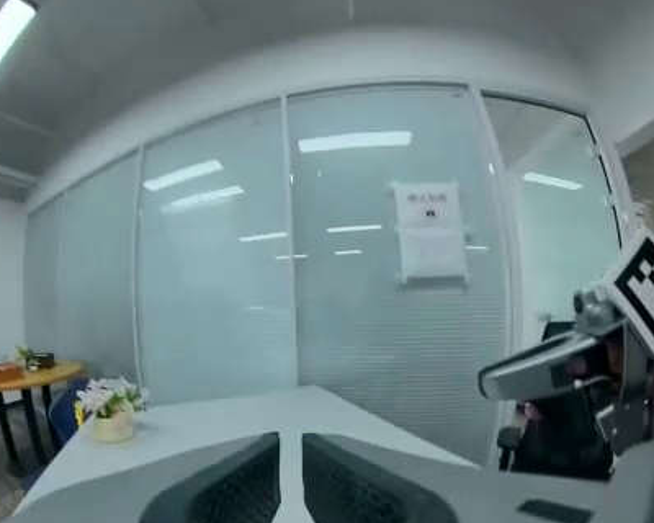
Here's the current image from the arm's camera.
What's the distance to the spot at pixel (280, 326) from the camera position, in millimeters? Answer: Its depth is about 1227 mm.
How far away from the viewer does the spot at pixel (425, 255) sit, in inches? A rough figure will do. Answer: Maybe 47 in.
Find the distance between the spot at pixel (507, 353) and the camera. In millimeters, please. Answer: I'd say 1073 mm.
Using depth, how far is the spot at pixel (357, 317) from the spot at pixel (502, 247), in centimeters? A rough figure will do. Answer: Estimated: 83 cm.
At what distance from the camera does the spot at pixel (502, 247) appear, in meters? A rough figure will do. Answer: Roughly 1.17 m.
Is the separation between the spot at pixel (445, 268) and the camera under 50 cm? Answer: no
